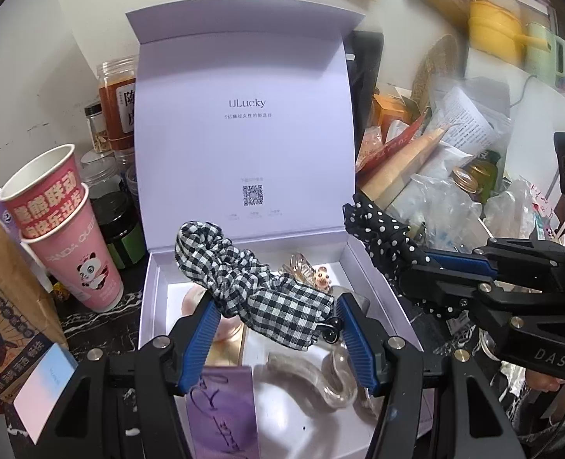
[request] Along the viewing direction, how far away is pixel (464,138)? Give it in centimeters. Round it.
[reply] Pixel (464,138) sits about 30 centimeters away.
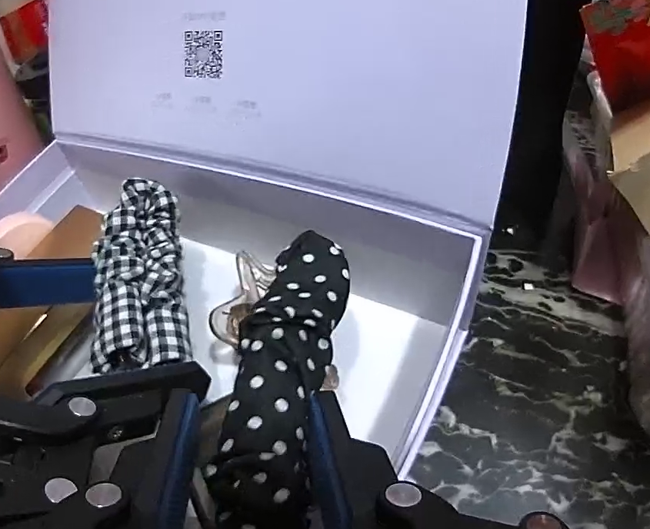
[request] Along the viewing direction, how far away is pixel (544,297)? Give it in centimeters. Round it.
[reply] Pixel (544,297) sits about 20 centimeters away.
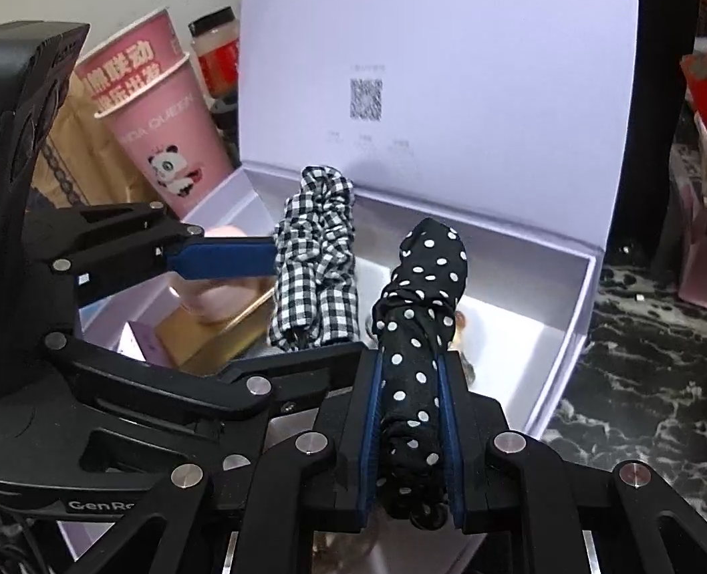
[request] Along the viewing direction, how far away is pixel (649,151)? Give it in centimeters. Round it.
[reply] Pixel (649,151) sits about 13 centimeters away.
